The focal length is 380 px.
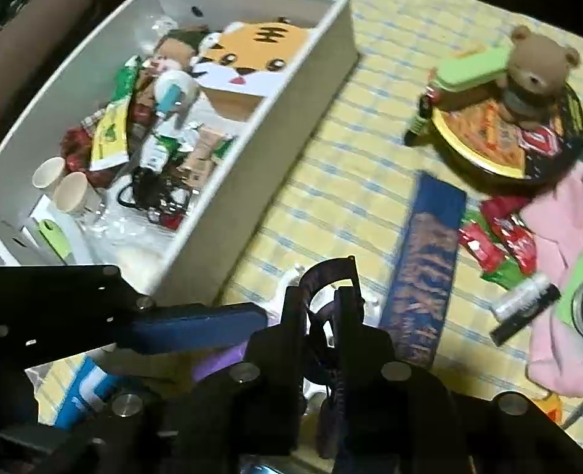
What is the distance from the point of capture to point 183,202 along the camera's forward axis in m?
0.375

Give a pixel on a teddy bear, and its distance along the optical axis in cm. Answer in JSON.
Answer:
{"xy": [540, 62], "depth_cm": 22.0}

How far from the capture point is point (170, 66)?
43.6 centimetres

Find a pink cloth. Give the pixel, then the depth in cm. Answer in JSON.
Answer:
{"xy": [565, 222], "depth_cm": 28.5}

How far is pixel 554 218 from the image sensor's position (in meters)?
0.290

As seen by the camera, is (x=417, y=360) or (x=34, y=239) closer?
(x=417, y=360)

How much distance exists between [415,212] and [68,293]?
0.271 metres

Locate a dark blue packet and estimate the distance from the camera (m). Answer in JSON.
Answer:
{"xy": [426, 278], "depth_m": 0.293}

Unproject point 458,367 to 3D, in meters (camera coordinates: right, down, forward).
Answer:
(0.135, 0.111, 0.279)

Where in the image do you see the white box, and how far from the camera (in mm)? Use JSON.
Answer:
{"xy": [257, 149], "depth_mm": 299}

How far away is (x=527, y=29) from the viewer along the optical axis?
8.74 inches

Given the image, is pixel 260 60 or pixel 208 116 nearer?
pixel 260 60

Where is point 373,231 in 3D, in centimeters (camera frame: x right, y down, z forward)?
(7.4, -0.4, 33.5)

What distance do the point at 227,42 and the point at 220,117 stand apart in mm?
90

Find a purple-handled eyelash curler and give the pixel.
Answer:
(330, 291)

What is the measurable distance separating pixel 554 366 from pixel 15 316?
0.345 m

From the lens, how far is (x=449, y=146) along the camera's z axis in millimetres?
302

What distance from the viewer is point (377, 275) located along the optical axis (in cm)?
32.1

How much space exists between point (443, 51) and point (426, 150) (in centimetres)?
15.6

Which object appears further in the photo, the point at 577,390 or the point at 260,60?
the point at 260,60

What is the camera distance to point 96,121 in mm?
438

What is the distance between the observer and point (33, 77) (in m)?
0.776
